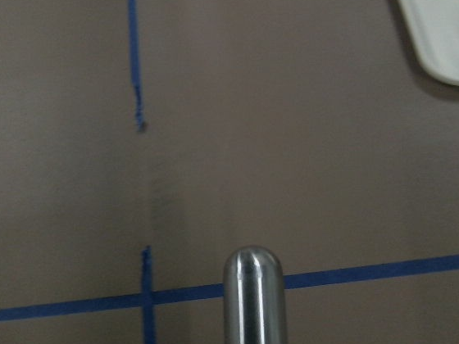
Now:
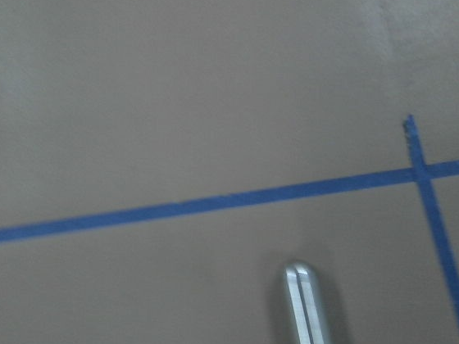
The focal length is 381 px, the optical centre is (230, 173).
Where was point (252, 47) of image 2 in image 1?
[43, 185]
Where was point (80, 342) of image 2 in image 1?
out of view
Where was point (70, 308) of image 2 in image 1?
out of view
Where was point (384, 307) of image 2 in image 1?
out of view
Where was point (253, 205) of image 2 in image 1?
[16, 320]
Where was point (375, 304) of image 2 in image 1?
out of view
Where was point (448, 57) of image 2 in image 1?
[187, 194]
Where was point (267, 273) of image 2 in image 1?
out of view
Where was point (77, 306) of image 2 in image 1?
out of view
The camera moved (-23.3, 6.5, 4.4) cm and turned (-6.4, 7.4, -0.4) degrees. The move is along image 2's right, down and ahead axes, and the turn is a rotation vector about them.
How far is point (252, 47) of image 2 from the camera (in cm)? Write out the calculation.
Match in image 1: (43, 185)
Lens distortion: small
Corrected for the turn = (43, 185) rotated by (6.4, -7.4, 0.4) degrees = (-23, 140)
Parallax in x = -23 - 252 = -275 px
Pixels from centre = -23 - 230 = -253 px
Depth = (focal length * move right - pixels from centre * move ahead) / parallax = (381 * (-23.3) - (-253) * 4.4) / (-275) = (-8877.3 - (-1113.2)) / (-275) = -7764.1 / (-275) = 28.2 cm
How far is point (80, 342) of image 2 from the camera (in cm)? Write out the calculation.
Match in image 1: out of view, so can't triangulate
Estimated depth: about 24.7 cm
